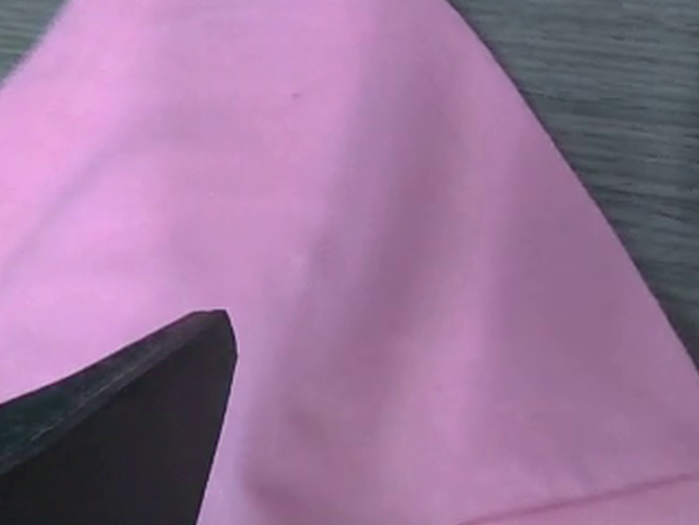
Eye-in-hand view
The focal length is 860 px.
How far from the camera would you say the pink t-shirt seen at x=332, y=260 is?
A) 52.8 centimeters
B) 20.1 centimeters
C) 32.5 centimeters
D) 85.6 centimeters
B
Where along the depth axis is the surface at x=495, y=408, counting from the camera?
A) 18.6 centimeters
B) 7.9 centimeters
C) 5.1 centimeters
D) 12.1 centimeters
A
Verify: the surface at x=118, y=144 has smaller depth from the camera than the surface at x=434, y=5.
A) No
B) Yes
A
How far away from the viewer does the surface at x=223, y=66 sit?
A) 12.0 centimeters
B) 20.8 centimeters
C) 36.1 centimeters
B
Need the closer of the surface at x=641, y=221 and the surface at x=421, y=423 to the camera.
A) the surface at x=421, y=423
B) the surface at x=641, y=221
B
